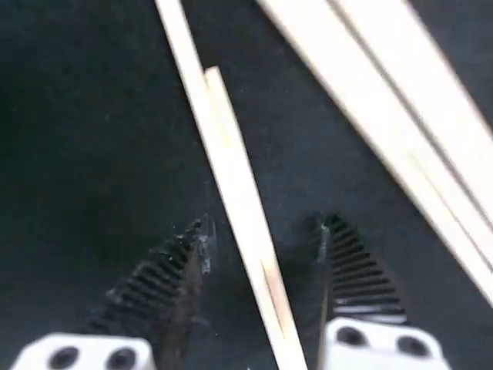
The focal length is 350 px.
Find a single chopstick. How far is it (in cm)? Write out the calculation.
Pixel: (232, 173)
Opposite edges: (218, 189), (253, 177)
Apparent span = sqrt((253 - 218)^2 + (189 - 177)^2) = 37 px
True span ≈ 1.3 cm
Distance from the camera = focal length * true span / apparent span = 350 * 1.3 / 37 = 12.3 cm
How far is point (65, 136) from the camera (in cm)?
11.1
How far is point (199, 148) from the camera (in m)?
0.113
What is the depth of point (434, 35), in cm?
10.2
